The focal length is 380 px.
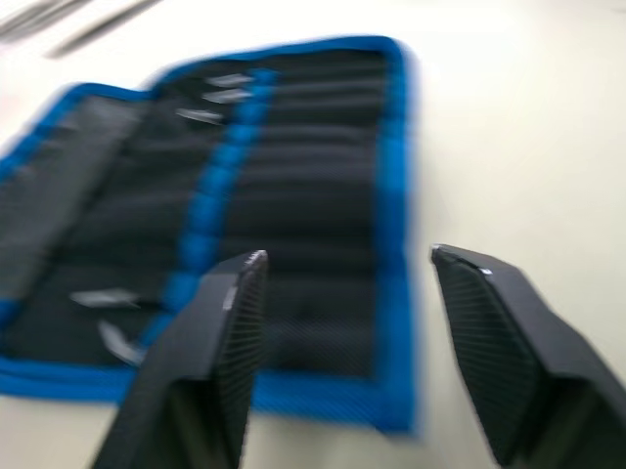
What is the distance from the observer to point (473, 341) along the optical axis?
0.07 m

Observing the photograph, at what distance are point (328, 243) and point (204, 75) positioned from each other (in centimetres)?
15.5

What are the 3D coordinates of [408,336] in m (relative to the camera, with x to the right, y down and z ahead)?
(0.026, 0.028, 0.104)

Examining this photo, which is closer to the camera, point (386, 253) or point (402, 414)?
point (402, 414)

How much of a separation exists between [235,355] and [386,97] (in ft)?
0.50

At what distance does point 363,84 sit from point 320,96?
2.3cm

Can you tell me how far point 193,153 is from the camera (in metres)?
0.18

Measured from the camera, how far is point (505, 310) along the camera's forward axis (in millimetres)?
64

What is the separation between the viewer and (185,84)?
22.8 cm

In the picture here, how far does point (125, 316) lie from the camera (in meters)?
0.13

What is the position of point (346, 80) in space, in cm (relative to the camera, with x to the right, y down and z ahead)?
(1.8, -7.9, 20.0)

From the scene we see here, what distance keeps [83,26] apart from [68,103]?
0.507 feet

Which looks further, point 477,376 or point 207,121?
point 207,121

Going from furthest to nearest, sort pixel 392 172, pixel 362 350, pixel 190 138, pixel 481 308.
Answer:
pixel 190 138
pixel 392 172
pixel 362 350
pixel 481 308

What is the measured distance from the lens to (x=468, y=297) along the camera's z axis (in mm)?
76

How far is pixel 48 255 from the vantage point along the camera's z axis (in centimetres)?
15.9

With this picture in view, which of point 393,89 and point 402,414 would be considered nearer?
point 402,414

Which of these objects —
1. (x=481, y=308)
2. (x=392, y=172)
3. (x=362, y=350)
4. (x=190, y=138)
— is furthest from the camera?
(x=190, y=138)

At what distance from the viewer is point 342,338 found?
0.349ft

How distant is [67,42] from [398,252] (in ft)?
1.17

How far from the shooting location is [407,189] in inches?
5.52

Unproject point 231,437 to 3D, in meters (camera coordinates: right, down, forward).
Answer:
(-0.013, 0.033, 0.062)

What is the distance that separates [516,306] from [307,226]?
0.08m
